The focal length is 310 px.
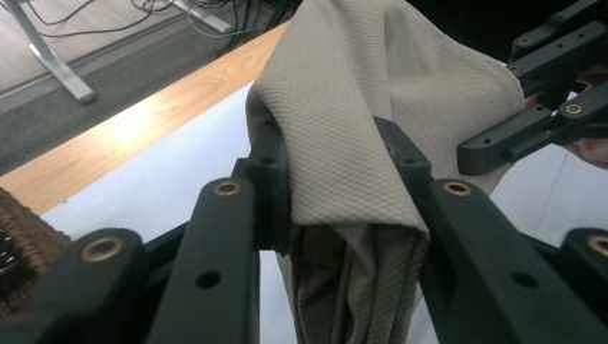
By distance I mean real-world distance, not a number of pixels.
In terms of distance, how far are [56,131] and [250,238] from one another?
5.046 feet

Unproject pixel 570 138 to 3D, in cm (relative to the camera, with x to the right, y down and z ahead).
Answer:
(11.7, -1.5, 13.6)

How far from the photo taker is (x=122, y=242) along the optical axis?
0.062m

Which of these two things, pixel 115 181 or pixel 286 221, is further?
pixel 115 181

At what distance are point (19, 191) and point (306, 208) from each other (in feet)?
1.353

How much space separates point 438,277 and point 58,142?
150.3 centimetres

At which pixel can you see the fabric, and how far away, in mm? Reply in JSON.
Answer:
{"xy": [344, 144], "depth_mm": 80}

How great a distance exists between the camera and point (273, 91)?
3.57 inches

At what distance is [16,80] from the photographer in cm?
138.6

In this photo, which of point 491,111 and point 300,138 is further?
point 491,111

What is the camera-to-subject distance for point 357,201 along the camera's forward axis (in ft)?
0.238

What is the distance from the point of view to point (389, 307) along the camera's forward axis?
80 mm

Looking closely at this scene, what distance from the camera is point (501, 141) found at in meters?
0.138

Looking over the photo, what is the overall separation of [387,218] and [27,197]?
1.377ft

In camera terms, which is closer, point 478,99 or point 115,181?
point 478,99

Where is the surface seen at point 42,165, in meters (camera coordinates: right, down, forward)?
(-0.310, -0.008, 0.365)

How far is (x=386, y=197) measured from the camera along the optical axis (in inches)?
2.79

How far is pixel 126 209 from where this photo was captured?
31.5cm
